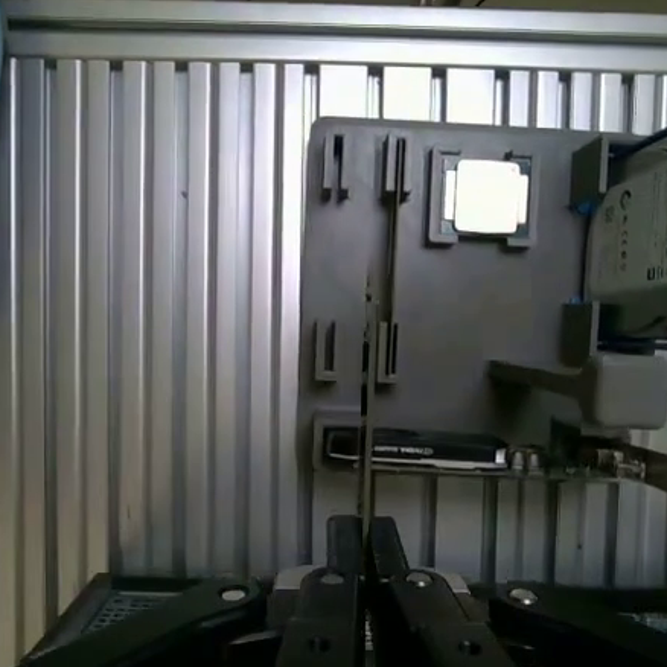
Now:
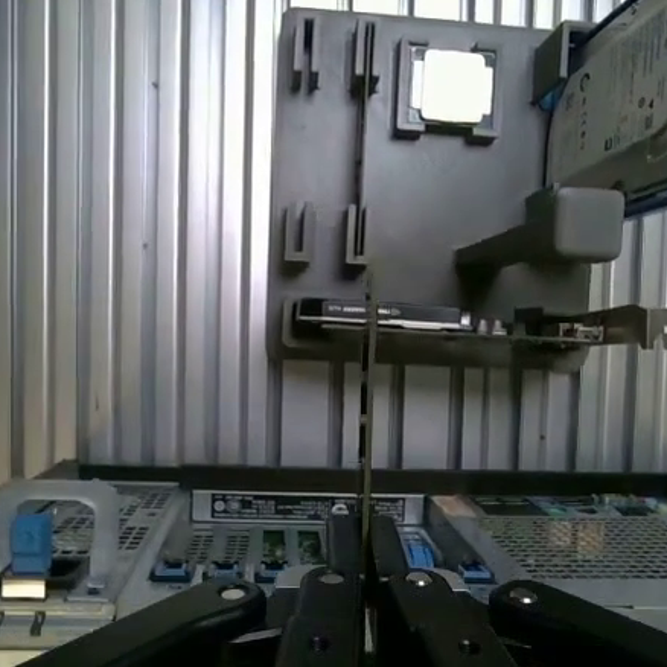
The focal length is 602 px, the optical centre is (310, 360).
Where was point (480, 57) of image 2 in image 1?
[515, 165]
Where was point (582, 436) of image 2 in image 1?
[621, 544]
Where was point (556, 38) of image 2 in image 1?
[595, 150]
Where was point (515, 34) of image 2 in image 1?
[551, 137]
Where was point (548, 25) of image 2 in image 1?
[586, 125]
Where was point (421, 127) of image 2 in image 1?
[453, 238]
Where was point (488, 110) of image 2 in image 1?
[523, 219]
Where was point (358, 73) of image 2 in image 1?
[389, 189]
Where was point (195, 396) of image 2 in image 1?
[225, 507]
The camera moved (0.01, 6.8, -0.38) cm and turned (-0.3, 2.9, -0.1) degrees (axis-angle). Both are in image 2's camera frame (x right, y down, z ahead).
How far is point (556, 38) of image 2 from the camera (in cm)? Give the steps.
Same point in image 1: (595, 150)
Lens distortion: small
Without the rotation = (595, 150) rotated by (0.3, -2.9, 0.1) degrees = (559, 152)
Parallax in y = 152 - 38 = 114 px
Pixels from centre = 152 - 360 = -208 px
Depth = (focal length * move down - pixels from centre * move ahead) / parallax = (602 * 6.8 - (-208) * (-0.38)) / 114 = (4093.6 - 79.04) / 114 = 4014.56 / 114 = 35.2 cm
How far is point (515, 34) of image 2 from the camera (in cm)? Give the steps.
Same point in image 1: (551, 137)
Lens distortion: small
Without the rotation = (551, 137) rotated by (0.3, -2.9, 0.1) degrees = (517, 138)
Parallax in y = 138 - 34 = 104 px
Pixels from centre = 138 - 360 = -222 px
Depth = (focal length * move down - pixels from centre * move ahead) / parallax = (602 * 6.8 - (-222) * (-0.38)) / 104 = (4093.6 - 84.36) / 104 = 4009.24 / 104 = 38.6 cm
